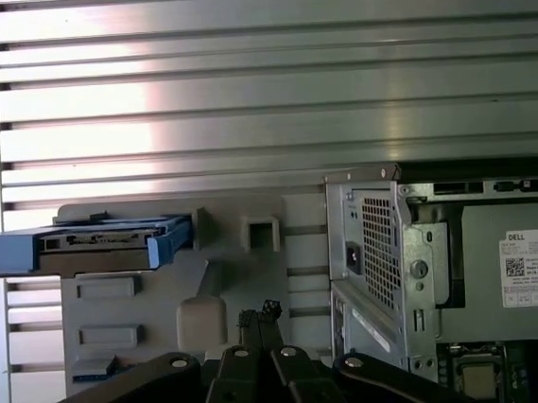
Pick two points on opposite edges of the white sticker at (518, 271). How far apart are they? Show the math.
True span ≈ 4.2 cm
Endpoints: (518, 231), (518, 306)
Apparent span = 306 − 231 = 75 px
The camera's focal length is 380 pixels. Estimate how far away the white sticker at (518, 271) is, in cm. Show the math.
Depth = focal length × true span / apparent span = 380 × 4.2 / 75 = 21.3 cm
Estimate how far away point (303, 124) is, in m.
0.37
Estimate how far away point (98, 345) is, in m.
0.35
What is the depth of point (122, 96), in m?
0.37
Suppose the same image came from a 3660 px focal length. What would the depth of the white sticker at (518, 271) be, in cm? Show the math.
Depth = focal length × true span / apparent span = 3660 × 4.2 / 75 = 205.0 cm
